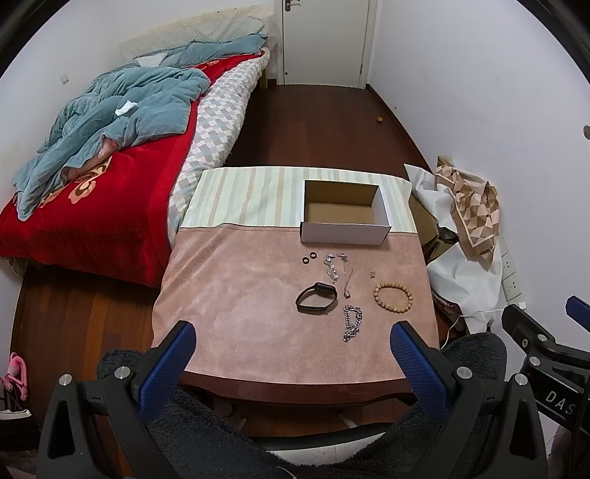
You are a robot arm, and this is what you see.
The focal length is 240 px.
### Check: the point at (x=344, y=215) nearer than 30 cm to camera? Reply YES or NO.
NO

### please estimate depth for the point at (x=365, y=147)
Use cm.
146.6

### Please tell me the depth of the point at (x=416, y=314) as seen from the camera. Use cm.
41.5

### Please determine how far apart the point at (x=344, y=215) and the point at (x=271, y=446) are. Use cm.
51.6

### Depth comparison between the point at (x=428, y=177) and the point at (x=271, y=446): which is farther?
point at (x=428, y=177)

